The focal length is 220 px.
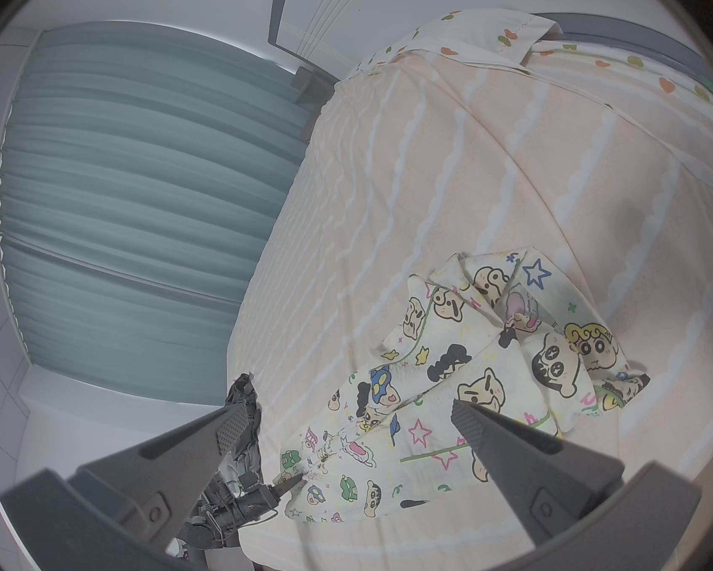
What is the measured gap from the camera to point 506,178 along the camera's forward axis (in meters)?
0.180

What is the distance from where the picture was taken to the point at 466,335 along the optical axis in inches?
7.35

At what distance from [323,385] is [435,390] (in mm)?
259

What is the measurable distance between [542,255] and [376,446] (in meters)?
0.280

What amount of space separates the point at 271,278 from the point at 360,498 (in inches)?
34.10

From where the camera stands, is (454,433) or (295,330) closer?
(454,433)

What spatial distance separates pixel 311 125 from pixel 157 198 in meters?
1.087

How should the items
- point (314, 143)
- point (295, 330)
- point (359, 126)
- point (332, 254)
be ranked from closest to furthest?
1. point (359, 126)
2. point (332, 254)
3. point (295, 330)
4. point (314, 143)

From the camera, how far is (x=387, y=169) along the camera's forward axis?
31.2 cm

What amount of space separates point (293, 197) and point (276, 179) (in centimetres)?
52.3

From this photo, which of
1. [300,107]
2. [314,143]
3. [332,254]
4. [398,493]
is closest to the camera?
[398,493]

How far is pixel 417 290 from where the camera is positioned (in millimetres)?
239

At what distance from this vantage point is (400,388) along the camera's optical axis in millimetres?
215

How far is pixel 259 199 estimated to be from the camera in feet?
4.481

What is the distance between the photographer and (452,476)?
148mm

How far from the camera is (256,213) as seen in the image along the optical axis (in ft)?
4.601

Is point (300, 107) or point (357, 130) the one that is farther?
point (300, 107)

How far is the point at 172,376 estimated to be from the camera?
1709 mm

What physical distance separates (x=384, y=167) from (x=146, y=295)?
76.70 inches

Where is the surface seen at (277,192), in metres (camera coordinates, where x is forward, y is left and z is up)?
(1.394, 0.533, 0.642)

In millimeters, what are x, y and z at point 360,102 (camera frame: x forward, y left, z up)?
(369, -12, 368)

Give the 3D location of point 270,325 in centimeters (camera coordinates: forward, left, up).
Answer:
(75.5, 31.3, -14.6)

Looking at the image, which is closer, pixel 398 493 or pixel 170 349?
pixel 398 493
